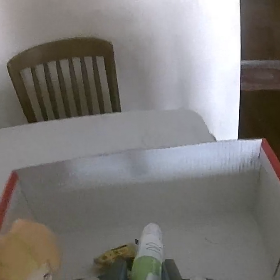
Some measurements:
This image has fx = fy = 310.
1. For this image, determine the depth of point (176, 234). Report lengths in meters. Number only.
0.349
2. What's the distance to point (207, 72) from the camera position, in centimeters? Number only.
126.7
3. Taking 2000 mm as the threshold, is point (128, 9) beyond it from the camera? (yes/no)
no
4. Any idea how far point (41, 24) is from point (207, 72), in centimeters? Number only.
70.3
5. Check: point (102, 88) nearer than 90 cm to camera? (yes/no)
no
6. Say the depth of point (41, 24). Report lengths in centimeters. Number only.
113.6
